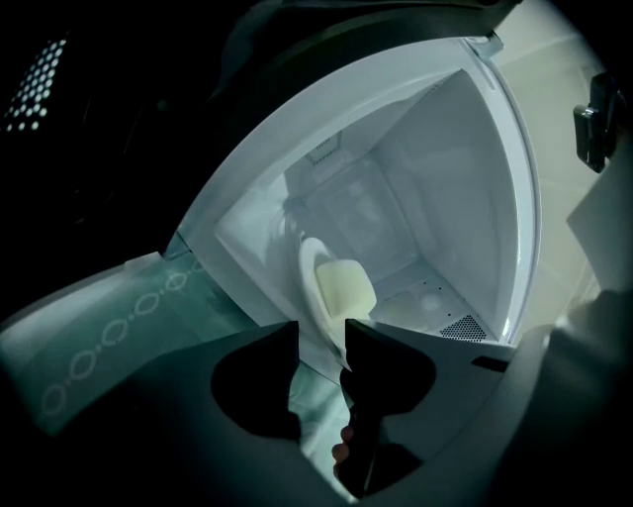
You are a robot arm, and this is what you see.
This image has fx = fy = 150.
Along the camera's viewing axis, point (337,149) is 8.8 inches out.
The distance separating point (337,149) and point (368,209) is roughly 5.8 inches.
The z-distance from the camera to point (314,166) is 9.5 inches.
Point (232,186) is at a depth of 2.6 inches.
